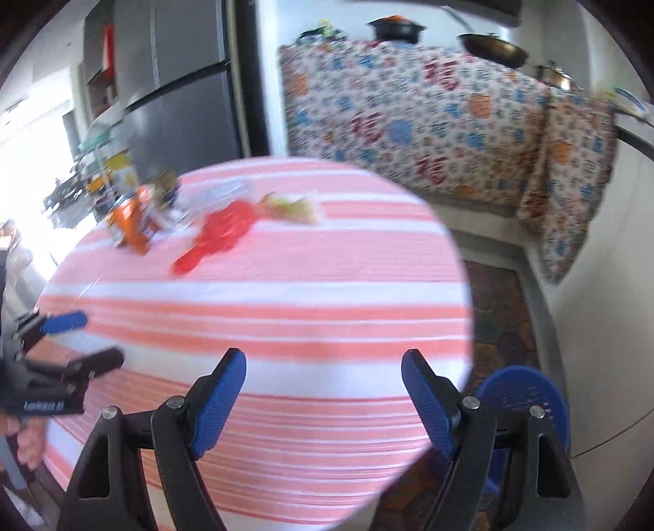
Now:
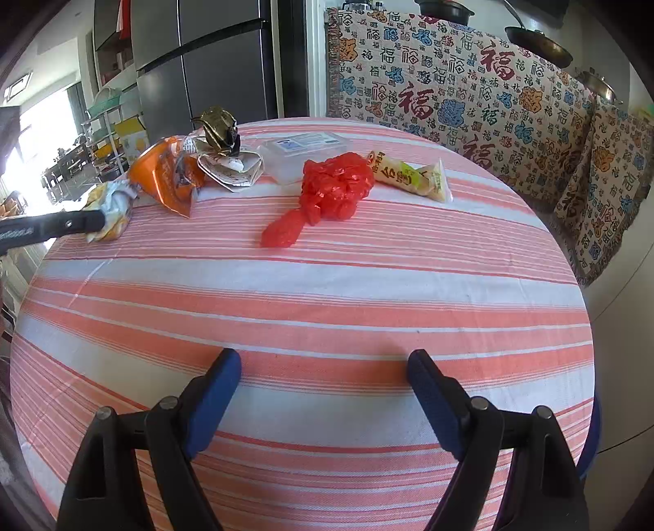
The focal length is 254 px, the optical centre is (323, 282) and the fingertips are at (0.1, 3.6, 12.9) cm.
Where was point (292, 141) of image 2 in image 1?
[213, 192]
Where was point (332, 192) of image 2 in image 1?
[215, 233]
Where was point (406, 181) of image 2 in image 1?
[288, 212]
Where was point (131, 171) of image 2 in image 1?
[114, 216]
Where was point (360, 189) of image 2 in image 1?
[239, 227]
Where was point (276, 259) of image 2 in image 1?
[178, 281]
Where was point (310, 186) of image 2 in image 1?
[204, 230]
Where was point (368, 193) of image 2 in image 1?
[251, 228]
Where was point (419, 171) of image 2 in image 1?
[295, 203]
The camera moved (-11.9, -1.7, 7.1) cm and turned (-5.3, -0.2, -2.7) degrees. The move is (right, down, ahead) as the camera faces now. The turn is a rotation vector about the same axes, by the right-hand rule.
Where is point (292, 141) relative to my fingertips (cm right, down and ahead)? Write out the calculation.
Match in image 1: (213, 192)
Lens distortion: too large to triangulate
Estimated depth ≈ 23.7 cm
Right of the camera ≈ -3.2 cm
Down from the camera ≈ -15.0 cm
Offset = (right, down, depth) − fingertips = (-3.2, -15.0, 23.7) − (0.1, 3.6, 12.9) = (-3.3, -18.6, 10.8) cm
Would the fingertips close on that exact spot? no
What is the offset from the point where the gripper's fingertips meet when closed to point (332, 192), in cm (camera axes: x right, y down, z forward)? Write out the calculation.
Match in image 1: (215, 233)
Lens distortion: too large to triangulate
Estimated depth ≈ 17.5 cm
Right of the camera ≈ 0.6 cm
Down from the camera ≈ -6.5 cm
Offset = (right, down, depth) − fingertips = (0.6, -6.5, 17.5) − (0.1, 3.6, 12.9) = (0.5, -10.1, 4.6) cm
Would the fingertips close on that exact spot? no
